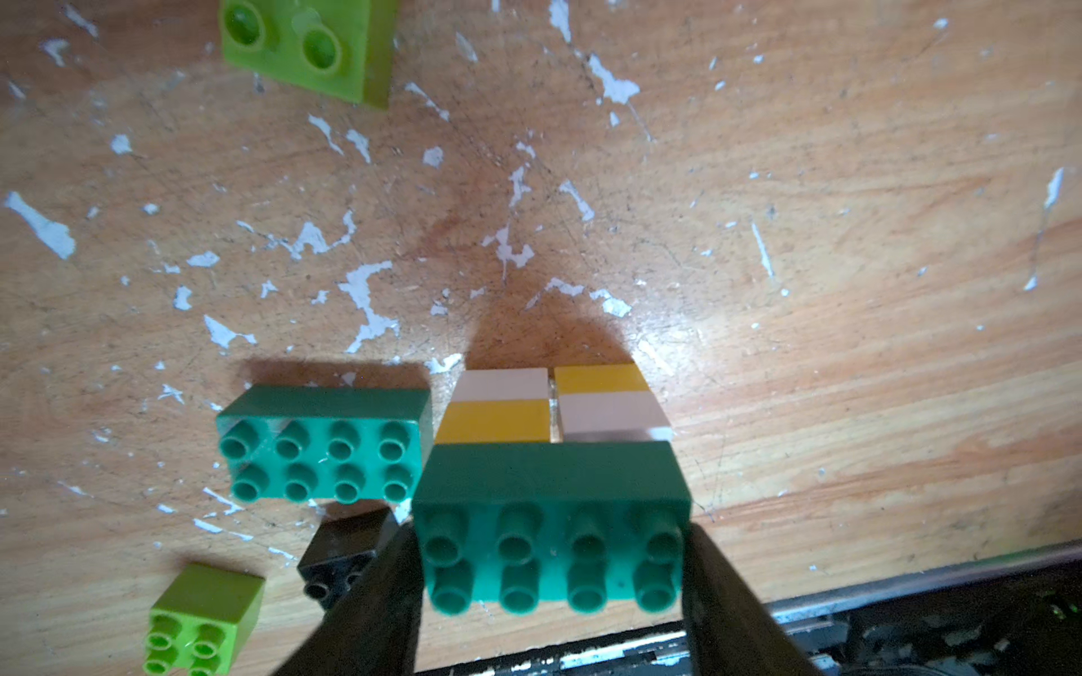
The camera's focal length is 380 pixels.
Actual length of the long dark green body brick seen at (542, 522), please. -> 0.061m.
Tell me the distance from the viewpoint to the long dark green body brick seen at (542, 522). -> 0.085m.
